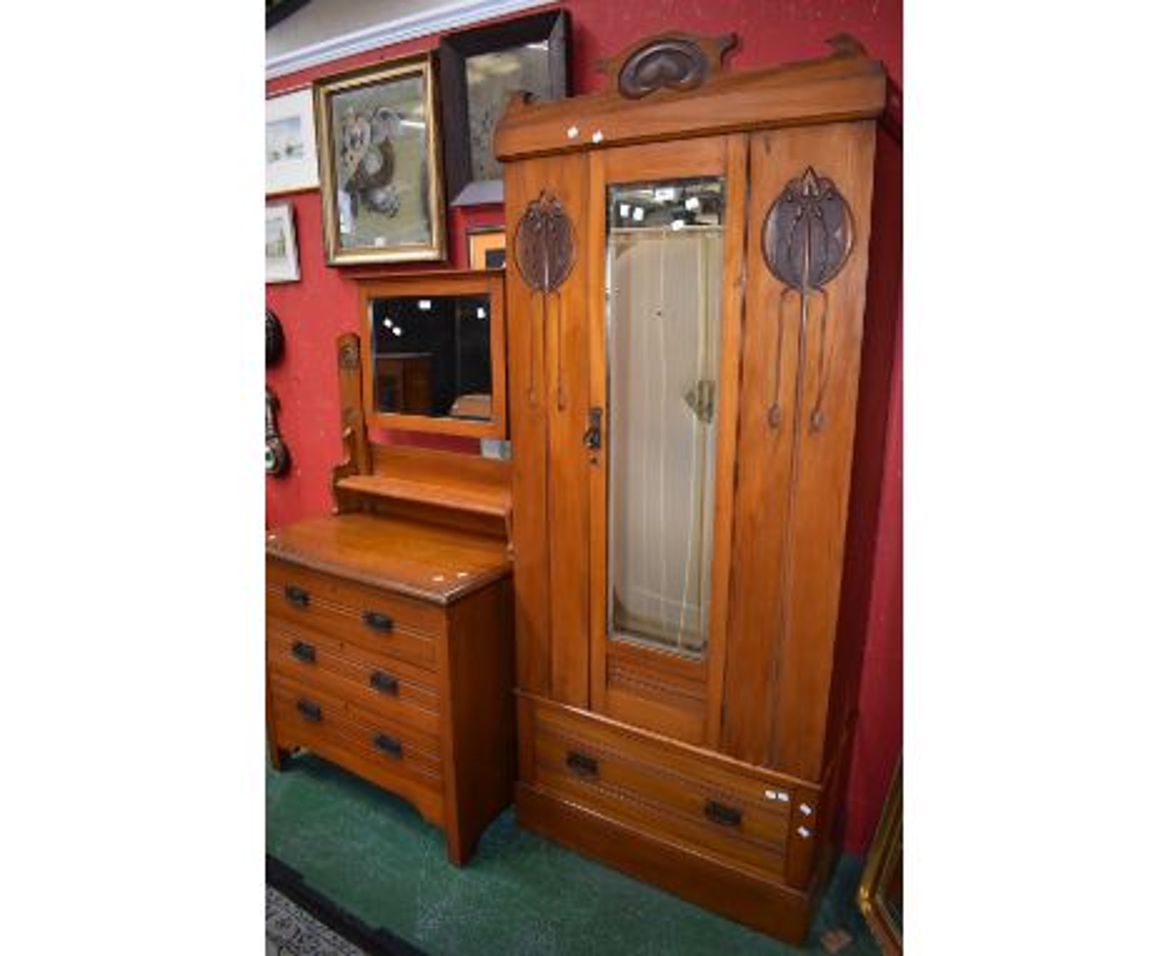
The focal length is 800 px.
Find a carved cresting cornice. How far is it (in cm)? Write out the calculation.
Location: (691, 98)
Opposite edges: (496, 128), (882, 73)
Span in the image = √((882 − 496)² + (128 − 73)²) = 390 px
Actual span ≈ 80.9 cm
Distance from the camera = focal length × actual span / span in the image = 800 × 80.9 / 390 = 165.9 cm
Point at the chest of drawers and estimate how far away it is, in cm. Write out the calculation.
Location: (396, 661)
Opposite edges: (321, 519), (481, 832)
Span in the image = √((481 − 321)² + (832 − 519)²) = 352 px
Actual span ≈ 98.6 cm
Distance from the camera = focal length × actual span / span in the image = 800 × 98.6 / 352 = 224.1 cm
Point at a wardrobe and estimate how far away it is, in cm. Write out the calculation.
Location: (691, 461)
Opposite edges: (684, 889), (691, 41)
Span in the image = √((691 − 684)² + (889 − 41)²) = 848 px
Actual span ≈ 198.9 cm
Distance from the camera = focal length × actual span / span in the image = 800 × 198.9 / 848 = 187.6 cm
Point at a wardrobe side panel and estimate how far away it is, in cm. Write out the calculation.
Location: (794, 461)
Opposite edges: (774, 767), (819, 126)
Span in the image = √((819 − 774)² + (767 − 126)²) = 643 px
Actual span ≈ 140.2 cm
Distance from the camera = focal length × actual span / span in the image = 800 × 140.2 / 643 = 174.4 cm
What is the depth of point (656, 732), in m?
2.044
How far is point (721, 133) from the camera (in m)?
1.660
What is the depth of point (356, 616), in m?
2.231
